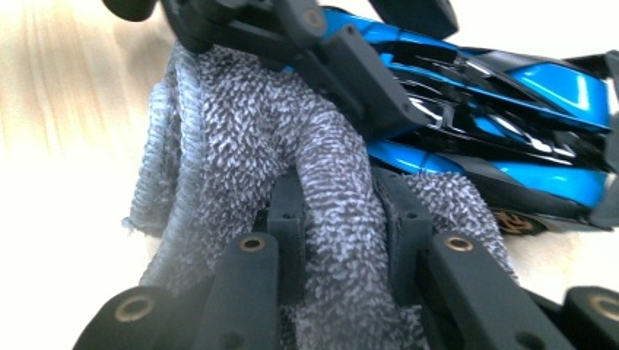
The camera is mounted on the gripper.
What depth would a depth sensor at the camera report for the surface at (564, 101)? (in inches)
Around 4.4 inches.
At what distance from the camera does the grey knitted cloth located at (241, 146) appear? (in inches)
Estimated at 3.1 inches.
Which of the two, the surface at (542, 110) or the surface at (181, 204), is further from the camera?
The surface at (542, 110) is farther.
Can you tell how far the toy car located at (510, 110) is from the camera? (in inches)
Around 4.4 inches.
